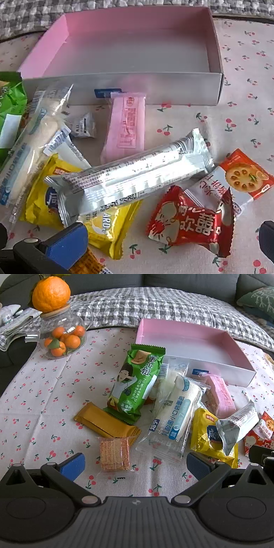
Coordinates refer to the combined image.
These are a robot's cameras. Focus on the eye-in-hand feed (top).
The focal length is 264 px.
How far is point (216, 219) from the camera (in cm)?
17.8
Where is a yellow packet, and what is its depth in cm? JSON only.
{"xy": [102, 223], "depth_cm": 19.2}
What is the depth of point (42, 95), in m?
0.25
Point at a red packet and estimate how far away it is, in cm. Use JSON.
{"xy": [191, 220], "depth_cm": 18.5}
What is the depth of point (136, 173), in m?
0.19
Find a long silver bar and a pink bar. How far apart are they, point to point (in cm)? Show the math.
Long silver bar: pixel (135, 174), depth ≈ 19.1 cm
Pink bar: pixel (125, 125), depth ≈ 24.1 cm
Gap in the image plane ≈ 4.6 cm
Depth gap = 24.1 − 19.1 = 5.0 cm
Distance = √(gap in the image plane² + depth gap²) = √(4.6² + 5.0²) = 6.8 cm
